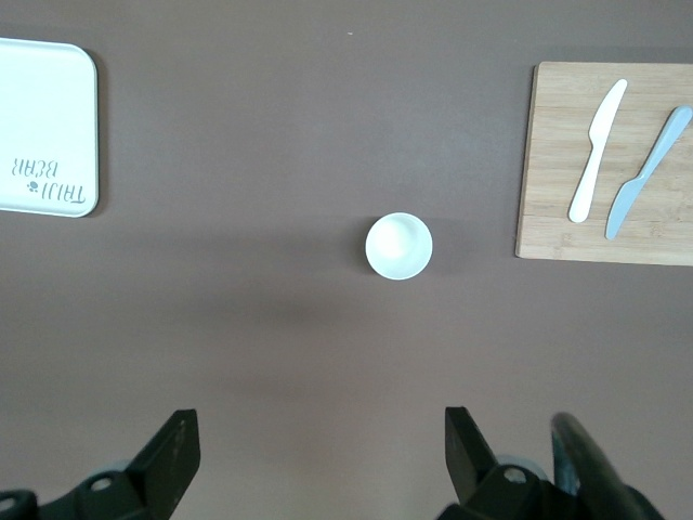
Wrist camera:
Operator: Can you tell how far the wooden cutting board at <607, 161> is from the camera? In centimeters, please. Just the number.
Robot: 51.0
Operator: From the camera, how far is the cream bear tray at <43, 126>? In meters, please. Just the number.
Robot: 0.554
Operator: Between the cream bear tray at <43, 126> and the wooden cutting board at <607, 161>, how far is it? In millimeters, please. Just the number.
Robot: 730
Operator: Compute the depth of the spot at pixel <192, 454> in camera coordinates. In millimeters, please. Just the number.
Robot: 144
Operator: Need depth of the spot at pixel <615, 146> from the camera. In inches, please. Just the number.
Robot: 19.9
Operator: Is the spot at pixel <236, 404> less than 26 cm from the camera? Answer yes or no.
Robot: no
